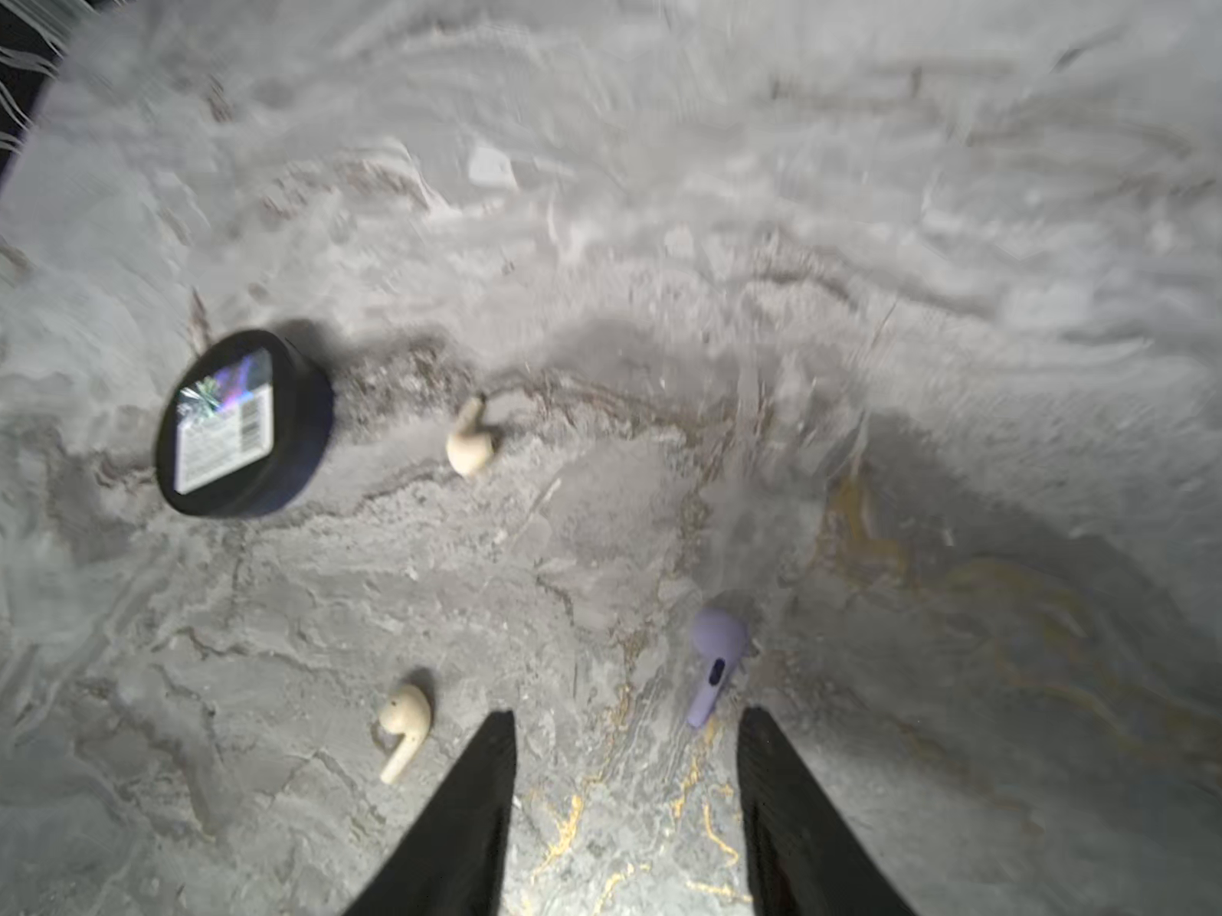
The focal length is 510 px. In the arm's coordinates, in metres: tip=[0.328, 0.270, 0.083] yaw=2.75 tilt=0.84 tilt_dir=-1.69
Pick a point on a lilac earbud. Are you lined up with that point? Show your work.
Lilac earbud: at (717, 663)
Spot straight below the gripper: (696, 704)
Error right in the image ≈ 0.007 m
Error up in the image ≈ 0.011 m
Image right, in the arm's axes = (cos(yaw), sin(yaw)) = (cos(2.75), sin(2.75)) = (-0.924, 0.382)
Image up, in the arm's axes = (-sin(yaw), cos(yaw)) = (-0.382, -0.924)
Move = error right × image right + error up × image up = 0.007 × (-0.924, 0.382) + 0.011 × (-0.382, -0.924) = (-0.011, -0.007) m
Goal = tip + move = (0.328, 0.270) + (-0.011, -0.007) = (0.317, 0.263) m
Distance to move = √((-0.011)² + (-0.007)²) = 0.013 m
Lined up (within 0.02 m)? 0.013 < 0.02, so yes
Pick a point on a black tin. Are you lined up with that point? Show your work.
Black tin: at (242, 426)
Spot straight below the gripper: (696, 704)
Error right in the image ≈ -0.193 m
Error up in the image ≈ 0.098 m
Image right, in the arm's axes = (cos(yaw), sin(yaw)) = (cos(2.75), sin(2.75)) = (-0.924, 0.382)
Image up, in the arm's axes = (-sin(yaw), cos(yaw)) = (-0.382, -0.924)
Move = error right × image right + error up × image up = -0.193 × (-0.924, 0.382) + 0.098 × (-0.382, -0.924) = (0.141, -0.164) m
Goal = tip + move = (0.328, 0.270) + (0.141, -0.164) = (0.469, 0.106) m
Distance to move = √(0.141² + (-0.164)²) = 0.216 m
Lined up (within 0.02 m)? 0.216 ≥ 0.02, so no
